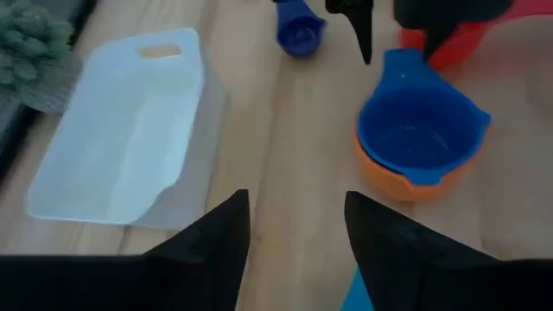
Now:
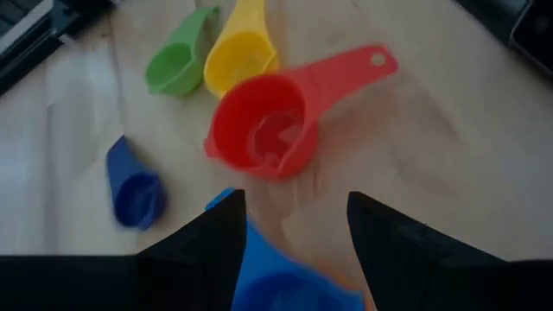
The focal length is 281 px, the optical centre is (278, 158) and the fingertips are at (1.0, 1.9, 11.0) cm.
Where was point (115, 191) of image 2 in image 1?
[283, 20]
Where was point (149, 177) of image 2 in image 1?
[316, 20]
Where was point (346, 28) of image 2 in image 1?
out of view
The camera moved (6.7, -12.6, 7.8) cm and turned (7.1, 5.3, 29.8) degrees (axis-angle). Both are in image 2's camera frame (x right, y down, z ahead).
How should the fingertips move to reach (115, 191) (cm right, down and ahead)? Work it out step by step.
In image 1: (283, 20)
Lens distortion: small
Corrected for the turn = (283, 20) rotated by (-7.1, -5.3, -29.8) degrees = (200, 79)
Parallax in y = 79 - 191 = -112 px
Pixels from centre = 79 - 158 = -79 px
Depth = (focal length × move down - pixels from centre × move ahead) / parallax = (281 × (-12.6) - (-79) × 7.8) / (-112) = (-3540.6 - (-616.2)) / (-112) = -2924.4 / (-112) = 26.1 cm
Right of the camera ≈ -15.3 cm
Down from the camera ≈ 3.1 cm
From the fingertips = (right, down, depth) - fingertips = (-15.3, 3.1, 26.1) - (1.0, 1.9, 11.0) = (-16.3, 1.2, 15.1) cm
Would closing now pinch that exact spot? no
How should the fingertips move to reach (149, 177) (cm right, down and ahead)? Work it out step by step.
In image 1: (316, 20)
Lens distortion: small
Corrected for the turn = (316, 20) rotated by (-7.1, -5.3, -29.8) degrees = (228, 65)
Parallax in y = 65 - 177 = -112 px
Pixels from centre = 65 - 158 = -93 px
Depth = (focal length × move down - pixels from centre × move ahead) / parallax = (281 × (-12.6) - (-93) × 7.8) / (-112) = (-3540.6 - (-725.4)) / (-112) = -2815.2 / (-112) = 25.1 cm
Right of the camera = (x - centre x) × depth / focal length = (149 - 278) × 25.1 / 281 = -11.5 cm
Down from the camera = (y - centre y) × depth / focal length = (177 - 158) × 25.1 / 281 = 1.7 cm
From the fingertips = (right, down, depth) - fingertips = (-11.5, 1.7, 25.1) - (1.0, 1.9, 11.0) = (-12.5, -0.2, 14.1) cm
Would closing now pinch that exact spot? no
